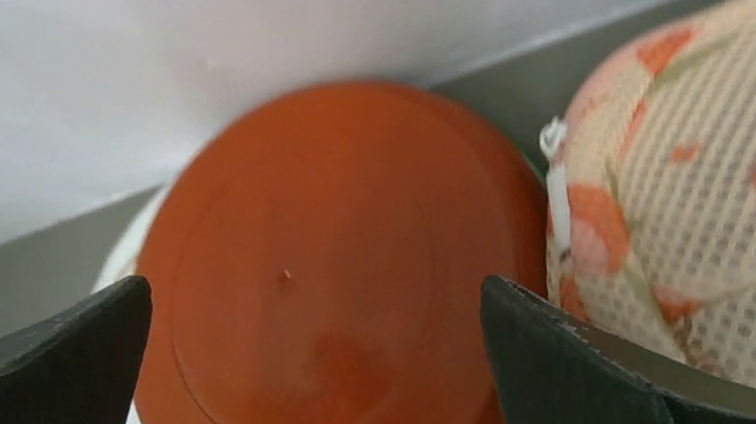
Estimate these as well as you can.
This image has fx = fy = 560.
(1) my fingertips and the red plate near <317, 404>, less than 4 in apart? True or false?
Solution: True
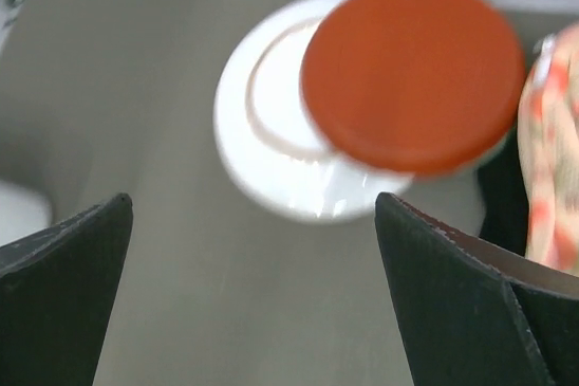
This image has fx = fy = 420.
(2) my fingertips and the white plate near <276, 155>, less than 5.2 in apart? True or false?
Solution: False
